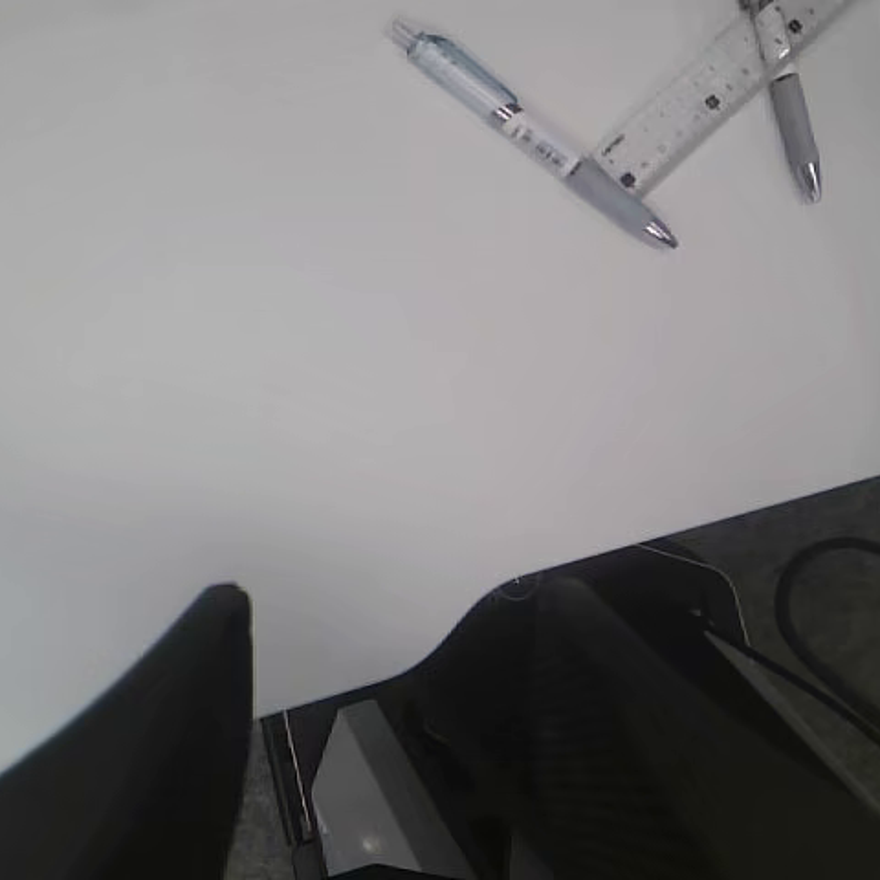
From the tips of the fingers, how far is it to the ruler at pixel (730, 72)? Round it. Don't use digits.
Thirty-six centimetres

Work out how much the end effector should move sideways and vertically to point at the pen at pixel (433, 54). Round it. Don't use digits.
Right: two centimetres, then up: eight centimetres

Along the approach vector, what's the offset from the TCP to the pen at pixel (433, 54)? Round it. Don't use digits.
Thirty centimetres

